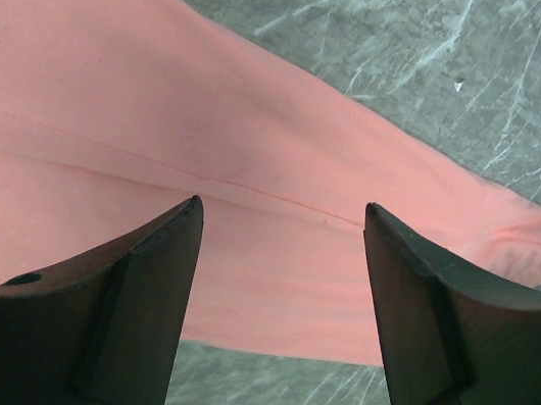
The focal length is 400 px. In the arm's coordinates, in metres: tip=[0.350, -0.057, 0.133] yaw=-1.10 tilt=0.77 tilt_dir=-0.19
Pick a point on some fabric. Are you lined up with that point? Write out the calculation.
Fabric: pixel (121, 106)
Going straight down, the gripper lands at: (191, 140)
Gap right in the image ≈ -0.038 m
Gap up in the image ≈ 0.024 m
Image right, in the arm's axes = (cos(yaw), sin(yaw)) = (cos(-1.10), sin(-1.10)) = (0.454, -0.891)
Image up, in the arm's axes = (-sin(yaw), cos(yaw)) = (0.891, 0.454)
Move = gap right × image right + gap up × image up = -0.038 × (0.454, -0.891) + 0.024 × (0.891, 0.454) = (0.004, 0.045) m
Goal = tip + move = (0.350, -0.057) + (0.004, 0.045) = (0.354, -0.012) m
Distance to move = √(0.004² + 0.045²) = 0.045 m
Lined up (within 0.02 m)? 0.045 ≥ 0.02, so no
